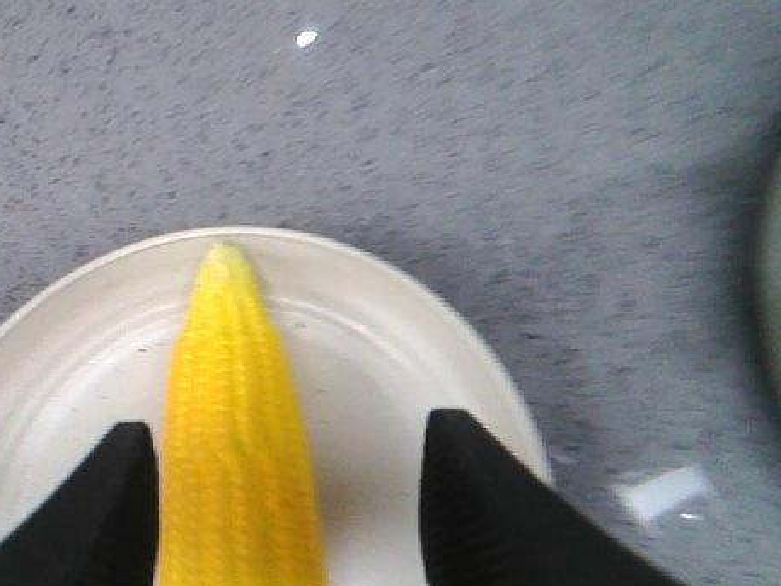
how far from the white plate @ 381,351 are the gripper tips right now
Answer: Distance is 6.5 in.
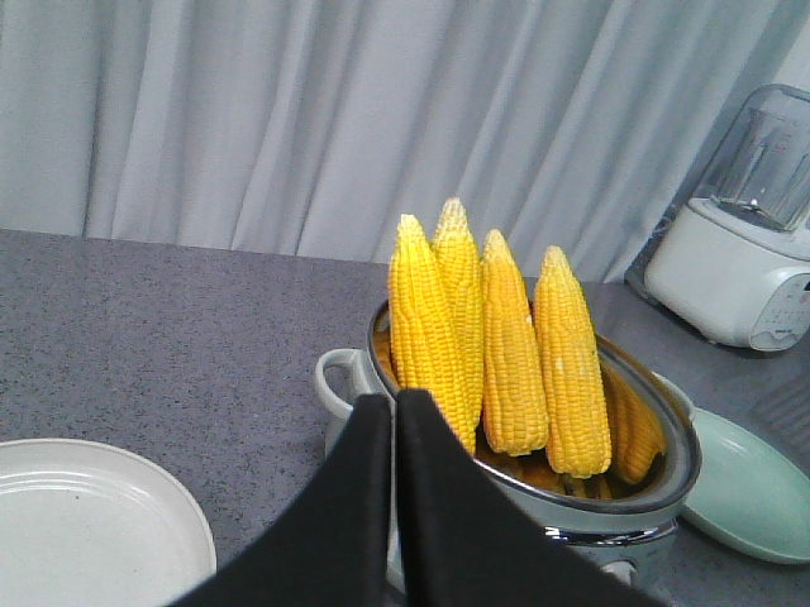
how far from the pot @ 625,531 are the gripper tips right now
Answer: Distance is 11.4 in.
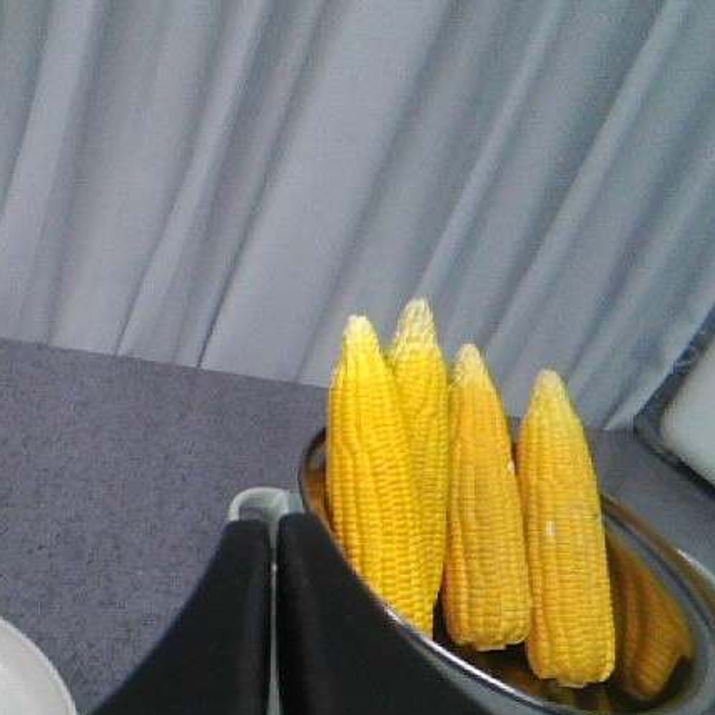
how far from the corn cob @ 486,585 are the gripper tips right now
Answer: Distance is 14.5 in.
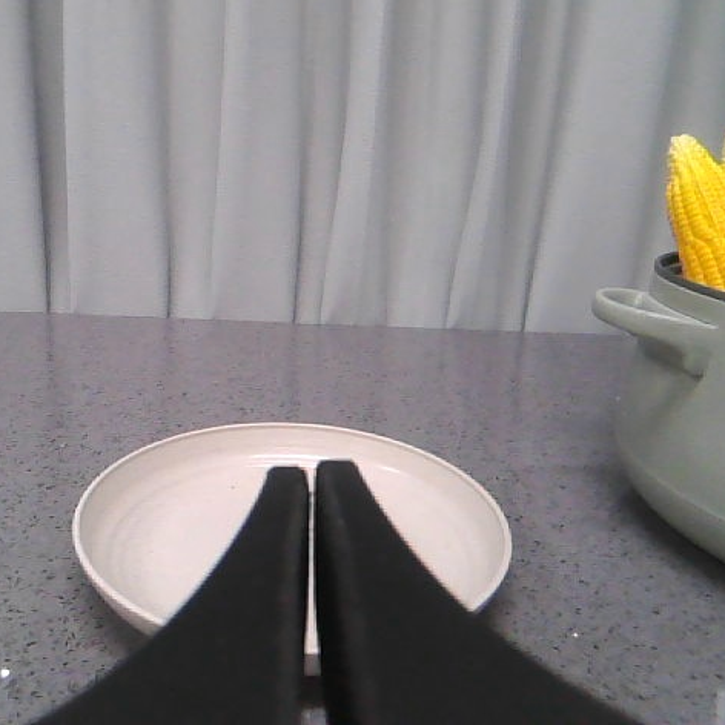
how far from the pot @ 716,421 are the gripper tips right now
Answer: Distance is 11.5 in.
